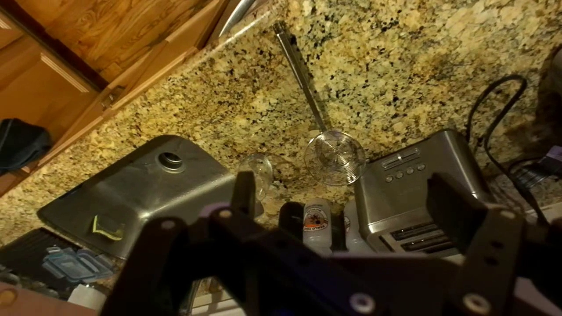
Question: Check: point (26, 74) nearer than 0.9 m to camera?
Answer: No.

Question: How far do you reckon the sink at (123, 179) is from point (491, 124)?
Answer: Roughly 1.270 m.

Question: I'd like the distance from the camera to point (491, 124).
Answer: Roughly 0.695 m.

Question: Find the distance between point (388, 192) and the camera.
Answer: Roughly 0.688 m.

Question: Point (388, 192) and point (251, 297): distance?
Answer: Roughly 0.632 m.

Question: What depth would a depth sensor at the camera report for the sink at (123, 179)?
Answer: Roughly 1.312 m.

